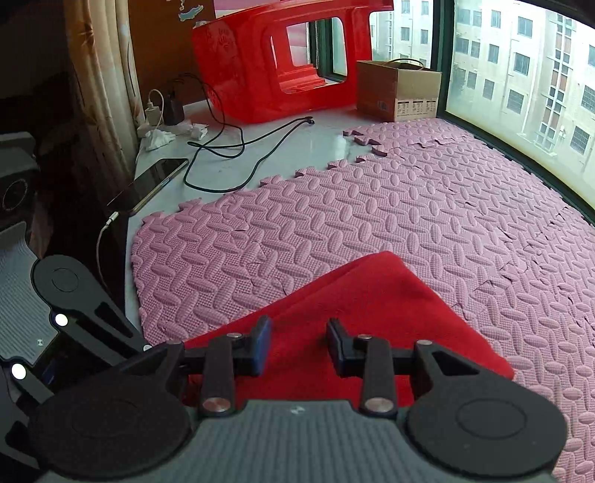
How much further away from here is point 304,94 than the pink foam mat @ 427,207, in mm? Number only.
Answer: 264
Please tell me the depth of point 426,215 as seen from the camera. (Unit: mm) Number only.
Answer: 314
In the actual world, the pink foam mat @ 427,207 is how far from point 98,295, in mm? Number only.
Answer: 356
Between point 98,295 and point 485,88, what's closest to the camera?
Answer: point 98,295
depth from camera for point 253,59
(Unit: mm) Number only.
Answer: 466
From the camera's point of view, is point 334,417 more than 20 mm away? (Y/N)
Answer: Y
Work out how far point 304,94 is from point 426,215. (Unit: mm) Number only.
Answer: 463
